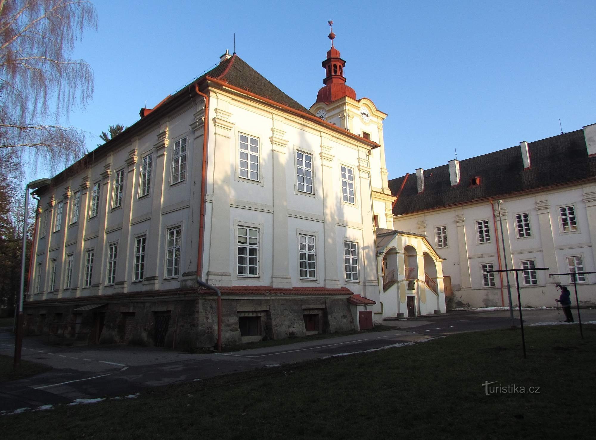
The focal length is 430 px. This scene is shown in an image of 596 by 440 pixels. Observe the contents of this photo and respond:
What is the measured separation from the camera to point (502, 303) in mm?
35031

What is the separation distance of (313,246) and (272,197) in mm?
3166

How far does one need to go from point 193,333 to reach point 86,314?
9.60 m

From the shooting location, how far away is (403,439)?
189 inches

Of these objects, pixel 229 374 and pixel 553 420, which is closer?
pixel 553 420

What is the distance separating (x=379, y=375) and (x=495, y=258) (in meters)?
32.1

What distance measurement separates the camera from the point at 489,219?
122ft

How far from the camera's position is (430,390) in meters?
6.73

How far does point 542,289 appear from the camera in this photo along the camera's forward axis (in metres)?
33.3

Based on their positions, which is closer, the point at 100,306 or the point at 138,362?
the point at 138,362

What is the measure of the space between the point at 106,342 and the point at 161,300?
16.4 feet

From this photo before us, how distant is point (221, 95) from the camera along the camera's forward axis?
57.1 ft

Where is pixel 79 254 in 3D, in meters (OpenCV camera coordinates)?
(-12.85, 2.05, 25.28)

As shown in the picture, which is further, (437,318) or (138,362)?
(437,318)

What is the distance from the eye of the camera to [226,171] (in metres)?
17.0

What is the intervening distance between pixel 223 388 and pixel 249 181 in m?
11.0

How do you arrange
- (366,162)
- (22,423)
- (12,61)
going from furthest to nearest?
1. (366,162)
2. (12,61)
3. (22,423)

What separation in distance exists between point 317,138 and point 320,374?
1474 cm

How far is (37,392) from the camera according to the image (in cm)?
847

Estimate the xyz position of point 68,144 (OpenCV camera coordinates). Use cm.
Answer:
(-664, -218, 1243)

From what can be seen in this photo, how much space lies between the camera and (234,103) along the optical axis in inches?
707

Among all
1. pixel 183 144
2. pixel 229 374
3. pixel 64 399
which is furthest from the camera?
pixel 183 144

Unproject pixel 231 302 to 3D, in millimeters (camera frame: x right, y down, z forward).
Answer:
(-2422, 2999, 15570)
